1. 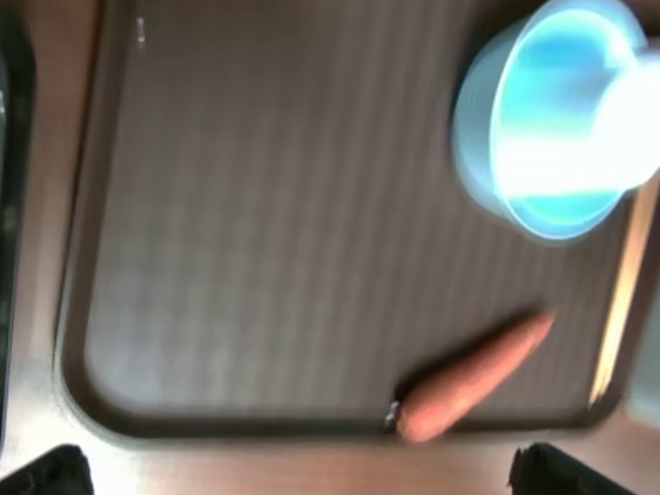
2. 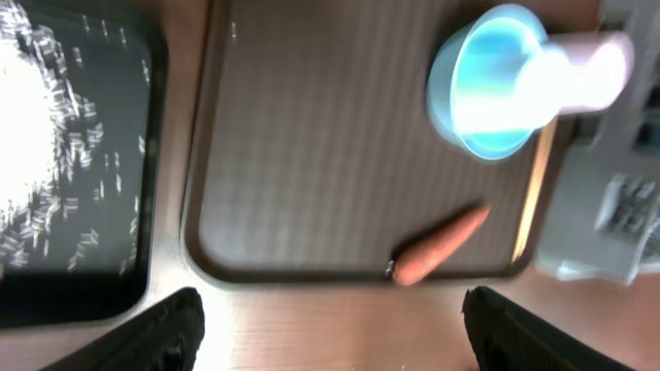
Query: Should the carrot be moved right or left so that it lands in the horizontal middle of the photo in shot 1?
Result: left
